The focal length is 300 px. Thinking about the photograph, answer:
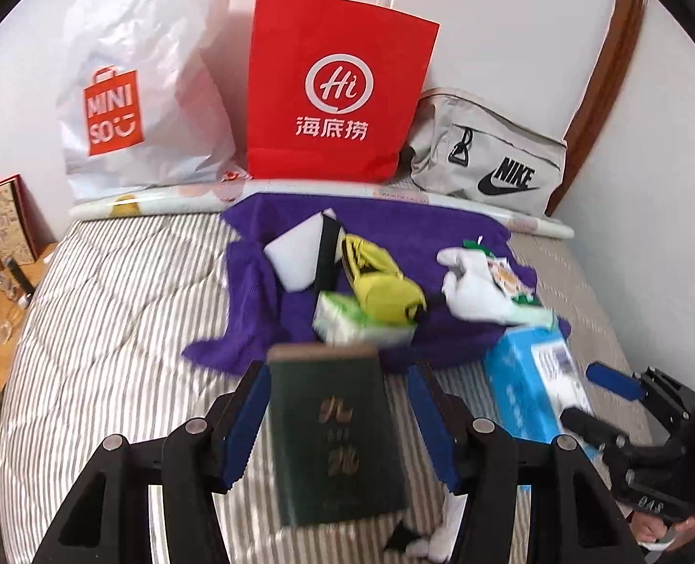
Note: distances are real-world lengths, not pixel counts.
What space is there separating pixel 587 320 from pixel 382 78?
495mm

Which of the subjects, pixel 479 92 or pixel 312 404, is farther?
pixel 479 92

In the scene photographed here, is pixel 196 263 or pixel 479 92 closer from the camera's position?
pixel 196 263

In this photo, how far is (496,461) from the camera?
0.060 m

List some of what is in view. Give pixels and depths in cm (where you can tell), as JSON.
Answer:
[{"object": "striped bed", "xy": [115, 304], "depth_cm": 24.3}, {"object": "white wall", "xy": [515, 26]}]

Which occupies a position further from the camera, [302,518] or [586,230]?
[586,230]

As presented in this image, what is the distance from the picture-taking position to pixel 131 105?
8.54 inches

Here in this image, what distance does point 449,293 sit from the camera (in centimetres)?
31.1

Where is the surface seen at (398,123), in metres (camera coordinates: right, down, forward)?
(0.073, -0.223, 0.376)

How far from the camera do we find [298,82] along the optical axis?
307 millimetres

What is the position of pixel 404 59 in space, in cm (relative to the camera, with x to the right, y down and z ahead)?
(7.4, -28.4, 30.0)

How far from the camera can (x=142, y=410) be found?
0.190 metres

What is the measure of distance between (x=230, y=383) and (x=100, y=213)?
0.294 m

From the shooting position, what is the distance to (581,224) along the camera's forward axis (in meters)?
0.581

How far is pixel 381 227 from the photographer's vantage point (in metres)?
0.378

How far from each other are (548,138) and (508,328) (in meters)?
0.412

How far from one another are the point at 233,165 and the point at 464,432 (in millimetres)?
425

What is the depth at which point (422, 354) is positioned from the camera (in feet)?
0.803
